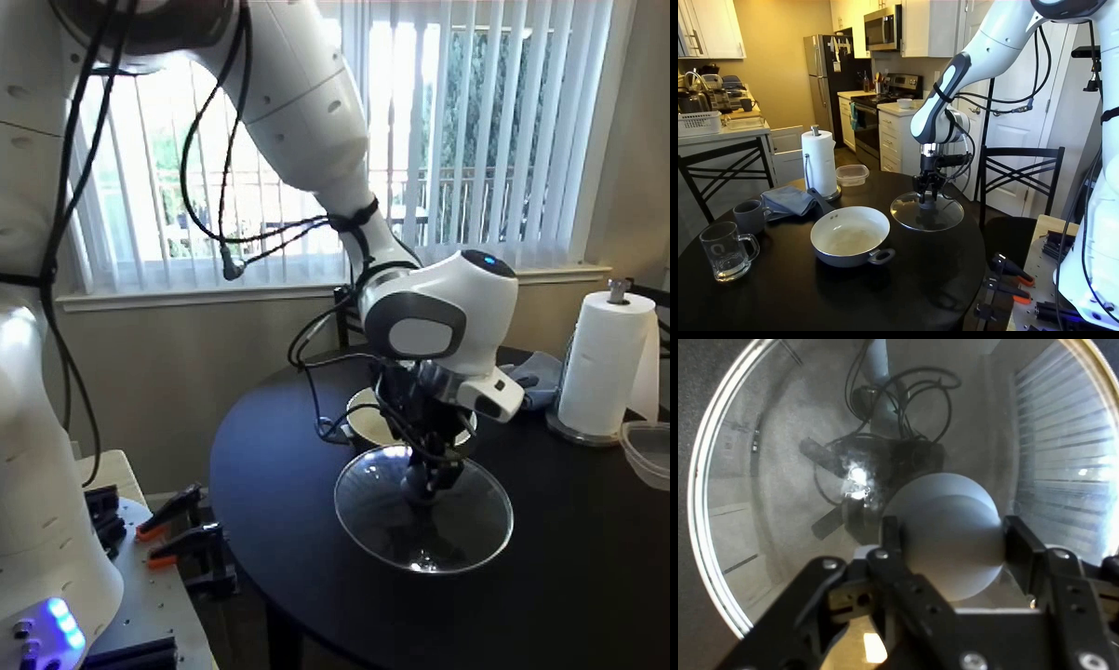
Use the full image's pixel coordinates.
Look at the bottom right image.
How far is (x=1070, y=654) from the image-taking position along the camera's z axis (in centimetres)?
7.3

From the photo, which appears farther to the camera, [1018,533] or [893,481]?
[893,481]

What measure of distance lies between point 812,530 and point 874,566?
0.161 metres

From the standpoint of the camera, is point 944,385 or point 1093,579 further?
point 944,385

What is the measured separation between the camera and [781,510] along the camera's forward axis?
259mm

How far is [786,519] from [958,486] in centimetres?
15.1

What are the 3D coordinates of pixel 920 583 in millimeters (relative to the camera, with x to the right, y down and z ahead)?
(6, 23, 100)

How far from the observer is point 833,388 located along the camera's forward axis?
24.4 centimetres

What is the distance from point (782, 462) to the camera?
24.9 cm

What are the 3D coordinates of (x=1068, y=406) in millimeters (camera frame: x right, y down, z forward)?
(112, -64, 225)

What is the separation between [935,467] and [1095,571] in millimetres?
159

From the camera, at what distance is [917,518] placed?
0.159 meters

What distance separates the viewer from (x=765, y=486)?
9.84 inches

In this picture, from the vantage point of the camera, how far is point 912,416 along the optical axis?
260 millimetres

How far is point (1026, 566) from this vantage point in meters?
0.140

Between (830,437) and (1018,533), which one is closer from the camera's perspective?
(1018,533)

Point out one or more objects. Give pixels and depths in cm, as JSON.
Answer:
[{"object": "lid", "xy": [788, 422], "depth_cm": 24.0}]
